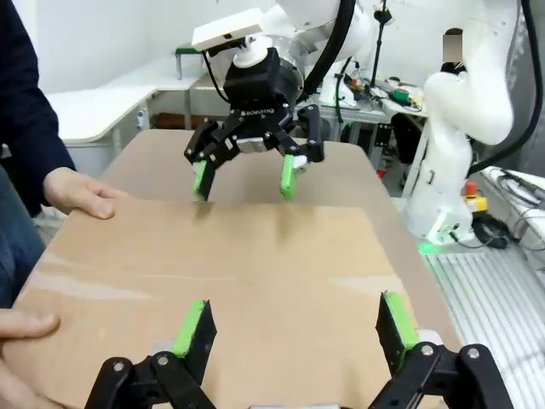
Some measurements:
Operator: Tell me how far into the scene the point at x=394, y=171 sits, measured from the camera. (Unit: cm)
Robot: 255.7 cm
Operator: I need to know: is the point at x=265, y=255 nearer the camera than the point at x=335, y=90 is? True or false?
Robot: true
Operator: Please determine how far apart the point at x=335, y=90 and the point at x=410, y=236 are. (Unit: cm)
Robot: 149.6 cm
Operator: In terms of depth, which comes first from the camera: the point at x=410, y=236 or the point at x=157, y=271?
Robot: the point at x=157, y=271
Operator: Camera-to-point at x=415, y=224 range? (Unit: cm)
Robot: 71.2 cm
Operator: Determine the distance from the point at x=265, y=255 to the point at x=157, y=271. (Unit: cm)
Robot: 9.9 cm
